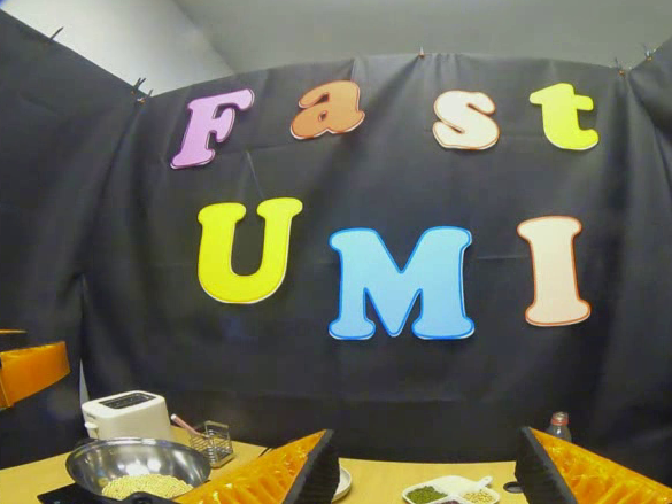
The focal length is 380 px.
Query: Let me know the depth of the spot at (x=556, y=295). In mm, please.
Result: It's about 762 millimetres away.
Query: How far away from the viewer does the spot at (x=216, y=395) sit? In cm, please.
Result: 95.5 centimetres or so.
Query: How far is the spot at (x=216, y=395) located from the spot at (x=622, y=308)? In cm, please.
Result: Estimated: 112.4 centimetres.
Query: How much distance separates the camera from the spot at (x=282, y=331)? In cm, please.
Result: That's 94.3 centimetres.
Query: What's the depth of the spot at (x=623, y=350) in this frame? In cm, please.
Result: About 65.4 centimetres from the camera.
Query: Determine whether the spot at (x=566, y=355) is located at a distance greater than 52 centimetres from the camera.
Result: Yes.
